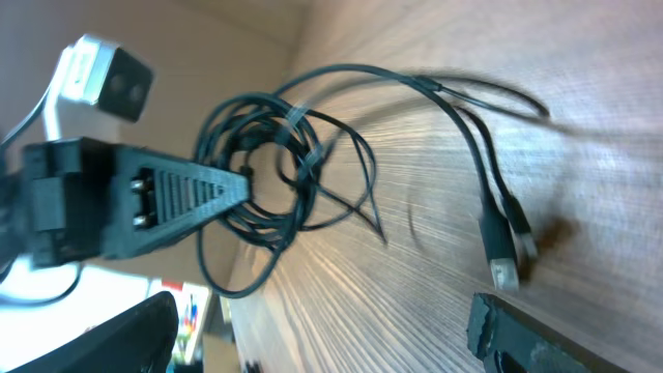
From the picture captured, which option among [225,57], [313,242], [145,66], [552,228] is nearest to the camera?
[552,228]

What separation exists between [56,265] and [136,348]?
5.10 inches

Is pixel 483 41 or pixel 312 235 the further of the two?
pixel 312 235

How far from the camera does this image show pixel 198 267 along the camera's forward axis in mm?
873

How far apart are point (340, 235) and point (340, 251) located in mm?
18

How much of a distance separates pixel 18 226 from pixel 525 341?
226mm

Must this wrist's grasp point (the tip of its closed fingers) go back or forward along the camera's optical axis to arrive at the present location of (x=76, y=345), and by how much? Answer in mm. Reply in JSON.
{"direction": "back", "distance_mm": 32}

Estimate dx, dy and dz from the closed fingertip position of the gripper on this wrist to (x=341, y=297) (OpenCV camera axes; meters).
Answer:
(0.013, 0.077, 0.241)

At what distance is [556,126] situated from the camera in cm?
17.5

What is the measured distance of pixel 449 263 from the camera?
219 mm

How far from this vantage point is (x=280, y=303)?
49.2cm

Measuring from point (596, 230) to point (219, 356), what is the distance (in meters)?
1.93

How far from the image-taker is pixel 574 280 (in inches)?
5.93

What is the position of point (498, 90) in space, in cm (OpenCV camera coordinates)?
(11.0, -6.1, 21.6)

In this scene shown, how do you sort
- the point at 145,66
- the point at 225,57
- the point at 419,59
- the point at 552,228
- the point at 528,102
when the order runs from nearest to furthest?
the point at 552,228, the point at 528,102, the point at 145,66, the point at 419,59, the point at 225,57

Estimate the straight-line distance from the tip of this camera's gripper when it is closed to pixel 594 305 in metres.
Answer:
0.12

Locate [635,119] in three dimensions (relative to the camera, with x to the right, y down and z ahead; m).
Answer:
(0.133, -0.028, 0.144)

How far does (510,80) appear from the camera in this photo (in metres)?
0.21

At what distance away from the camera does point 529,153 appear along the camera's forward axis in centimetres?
18.5

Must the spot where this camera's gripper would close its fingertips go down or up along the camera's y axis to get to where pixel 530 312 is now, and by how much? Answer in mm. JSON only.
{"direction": "down", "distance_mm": 28}

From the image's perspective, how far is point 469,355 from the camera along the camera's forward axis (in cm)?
18.9

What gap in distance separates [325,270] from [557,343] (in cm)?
32.6

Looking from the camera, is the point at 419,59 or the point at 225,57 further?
the point at 225,57

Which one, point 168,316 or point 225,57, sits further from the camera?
point 225,57

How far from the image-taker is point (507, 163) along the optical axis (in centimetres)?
19.7

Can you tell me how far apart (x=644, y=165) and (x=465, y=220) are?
94 millimetres

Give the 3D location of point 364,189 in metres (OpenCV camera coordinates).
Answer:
(0.037, 0.004, 0.345)
